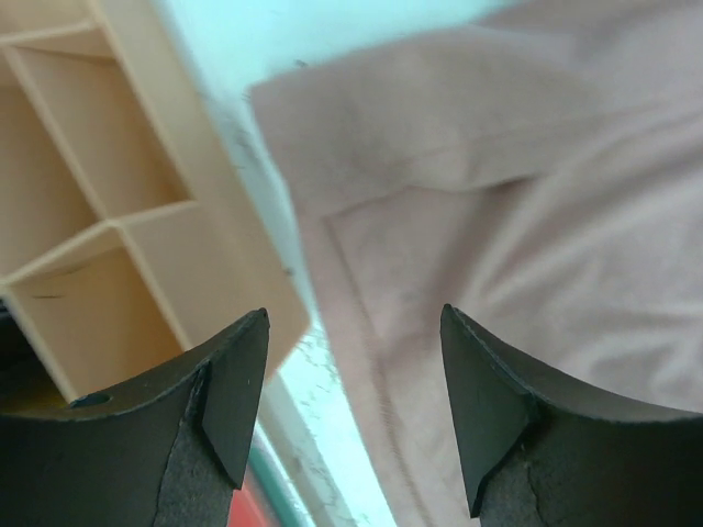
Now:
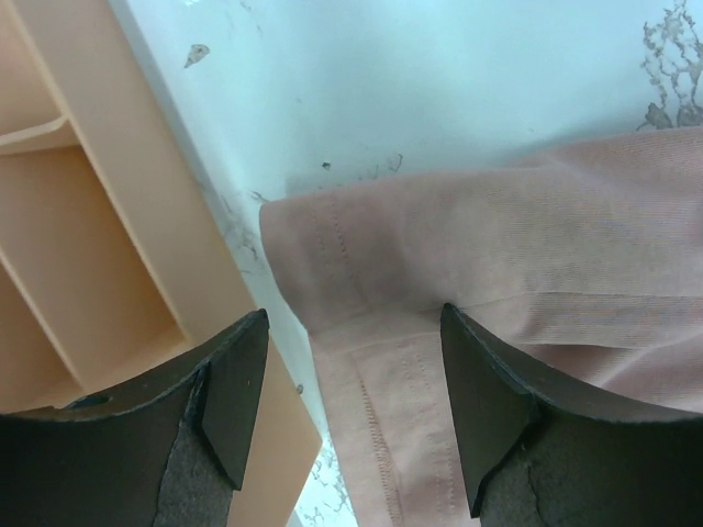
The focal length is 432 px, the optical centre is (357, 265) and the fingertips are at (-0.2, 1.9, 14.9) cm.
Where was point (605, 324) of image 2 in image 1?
[525, 156]
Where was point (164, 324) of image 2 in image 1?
[178, 195]
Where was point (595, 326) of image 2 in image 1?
[518, 159]
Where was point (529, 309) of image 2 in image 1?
[467, 157]
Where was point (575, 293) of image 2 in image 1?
[499, 134]
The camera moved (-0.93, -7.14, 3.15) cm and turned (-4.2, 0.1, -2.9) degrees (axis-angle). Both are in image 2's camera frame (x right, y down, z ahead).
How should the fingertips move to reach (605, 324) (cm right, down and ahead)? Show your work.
Same point in image 1: (525, 156)
Lens distortion: small
With the camera's turn undone = (525, 156) rotated by (4.2, -0.1, 2.9) degrees = (534, 131)
Shift in y = 131 - 324 = -193 px
Pixels from centre = 131 - 265 = -134 px
Depth = (focal length * move down - pixels from centre * move ahead) / shift = (432 * (-7.14) - (-134) * 3.15) / (-193) = (-3084.48 - (-422.1)) / (-193) = -2662.38 / (-193) = 13.8 cm
Right of the camera = (x - centre x) * depth / focal length = (605 - 357) * 13.8 / 432 = 7.9 cm
Down from the camera = (y - centre y) * depth / focal length = (324 - 265) * 13.8 / 432 = 1.9 cm
From the fingertips = (right, down, depth) - fingertips = (7.9, 1.9, 13.8) - (-0.2, 1.9, 14.9) = (8.1, 0.0, -1.1) cm
If I closed now, would that point be between the fingertips? no
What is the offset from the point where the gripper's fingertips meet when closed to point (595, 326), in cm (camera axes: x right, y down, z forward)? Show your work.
Same point in image 1: (518, 159)
Lens distortion: small
With the camera's turn undone = (518, 159) rotated by (4.2, -0.1, 2.9) degrees = (526, 133)
Shift in y = 133 - 326 = -193 px
Pixels from centre = 133 - 265 = -132 px
Depth = (focal length * move down - pixels from centre * move ahead) / shift = (432 * (-7.14) - (-132) * 3.15) / (-193) = (-3084.48 - (-415.8)) / (-193) = -2668.68 / (-193) = 13.8 cm
Right of the camera = (x - centre x) * depth / focal length = (595 - 357) * 13.8 / 432 = 7.6 cm
Down from the camera = (y - centre y) * depth / focal length = (326 - 265) * 13.8 / 432 = 1.9 cm
From the fingertips = (right, down, depth) - fingertips = (7.6, 1.9, 13.8) - (-0.2, 1.9, 14.9) = (7.8, 0.0, -1.1) cm
If I closed now, would that point be between the fingertips? no
